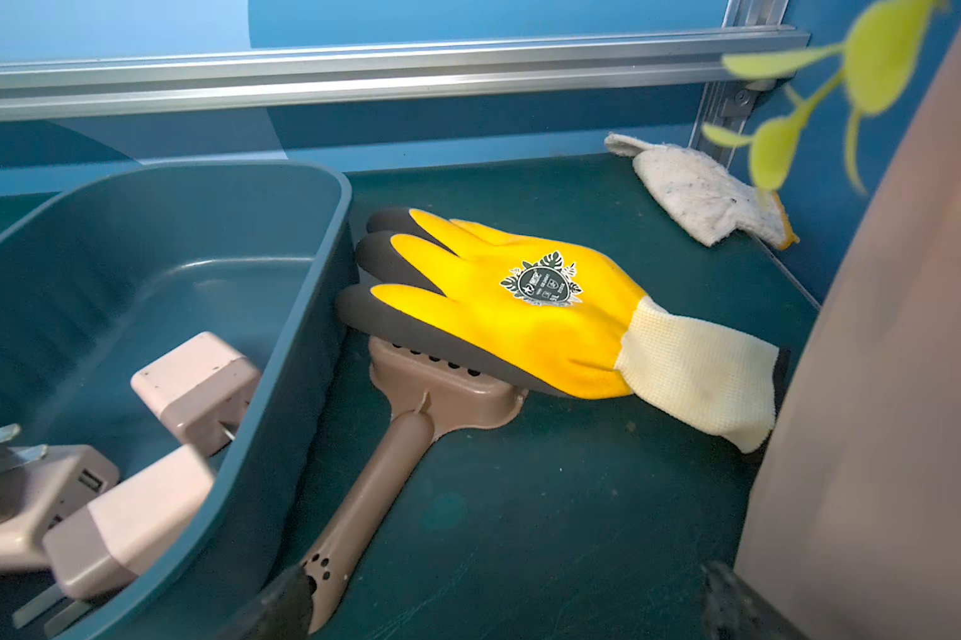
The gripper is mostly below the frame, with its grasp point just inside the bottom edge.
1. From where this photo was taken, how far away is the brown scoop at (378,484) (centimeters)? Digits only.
18.5
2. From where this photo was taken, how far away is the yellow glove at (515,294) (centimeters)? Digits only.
21.9
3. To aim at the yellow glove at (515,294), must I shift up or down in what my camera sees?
up
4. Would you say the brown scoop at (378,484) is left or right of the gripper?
left
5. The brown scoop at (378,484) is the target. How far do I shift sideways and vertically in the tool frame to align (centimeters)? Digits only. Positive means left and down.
5.4, 4.1
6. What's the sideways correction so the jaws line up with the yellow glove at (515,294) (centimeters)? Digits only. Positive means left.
-0.7
